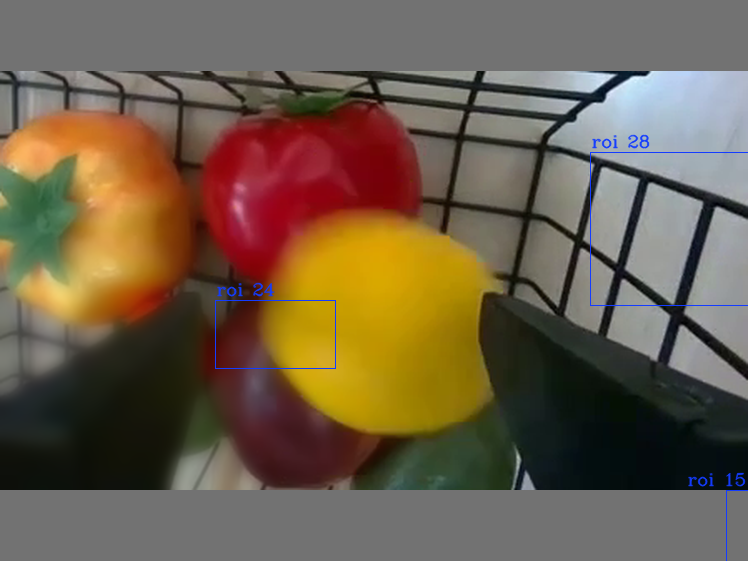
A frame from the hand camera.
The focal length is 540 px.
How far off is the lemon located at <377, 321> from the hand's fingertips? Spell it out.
Nineteen millimetres
